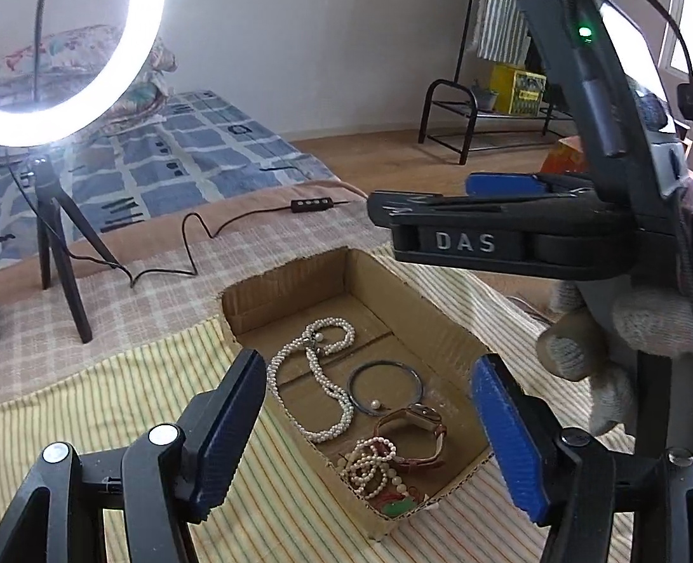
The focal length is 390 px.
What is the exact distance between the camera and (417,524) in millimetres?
261

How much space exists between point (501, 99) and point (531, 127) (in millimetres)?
876

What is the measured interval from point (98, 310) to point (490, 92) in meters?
2.024

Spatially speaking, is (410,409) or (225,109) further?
(225,109)

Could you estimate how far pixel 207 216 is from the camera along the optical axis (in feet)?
1.915

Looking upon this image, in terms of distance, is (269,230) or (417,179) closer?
(269,230)

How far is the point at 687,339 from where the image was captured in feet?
0.280

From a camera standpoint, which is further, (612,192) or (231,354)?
(231,354)

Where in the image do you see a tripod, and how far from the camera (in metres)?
(60, 244), 0.340 metres

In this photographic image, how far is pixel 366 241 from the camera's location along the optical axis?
1.855 feet

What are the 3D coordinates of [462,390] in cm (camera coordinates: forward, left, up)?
(35.8, -11.1, -10.6)

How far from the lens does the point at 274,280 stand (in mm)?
396

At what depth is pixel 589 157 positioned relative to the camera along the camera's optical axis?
0.329ft

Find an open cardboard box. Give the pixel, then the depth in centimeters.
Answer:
(407,318), 40.0 centimeters

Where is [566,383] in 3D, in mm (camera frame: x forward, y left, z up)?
(380, -245, -118)

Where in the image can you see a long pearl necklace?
(313, 367)

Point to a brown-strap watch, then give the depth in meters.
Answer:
[419, 432], 0.319 meters

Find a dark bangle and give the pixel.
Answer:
[384,388]

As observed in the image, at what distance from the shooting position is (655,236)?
8.7 centimetres

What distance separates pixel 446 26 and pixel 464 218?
91.54 inches

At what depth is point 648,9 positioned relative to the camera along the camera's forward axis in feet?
5.772

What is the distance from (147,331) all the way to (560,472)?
0.415m
